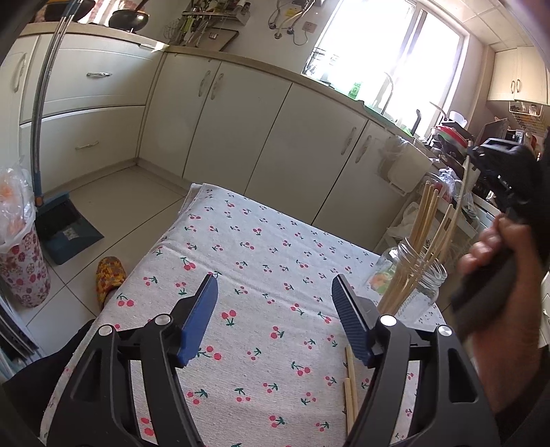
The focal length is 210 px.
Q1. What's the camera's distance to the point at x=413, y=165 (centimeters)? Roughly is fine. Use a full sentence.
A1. The point at x=413, y=165 appears at a camera distance of 70 cm.

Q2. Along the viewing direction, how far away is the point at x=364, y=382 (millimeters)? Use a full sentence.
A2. The estimated depth of the point at x=364, y=382 from the camera is 155 mm.

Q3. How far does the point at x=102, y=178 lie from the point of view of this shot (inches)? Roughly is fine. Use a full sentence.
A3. The depth of the point at x=102, y=178 is 34 in.

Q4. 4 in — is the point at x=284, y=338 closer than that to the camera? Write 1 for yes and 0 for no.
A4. 0

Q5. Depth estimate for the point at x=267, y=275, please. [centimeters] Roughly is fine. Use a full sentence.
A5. The z-distance from the camera to the point at x=267, y=275 is 24 cm.

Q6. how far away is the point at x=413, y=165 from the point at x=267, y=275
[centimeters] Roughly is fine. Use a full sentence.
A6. The actual distance between the point at x=267, y=275 and the point at x=413, y=165 is close to 79 cm.

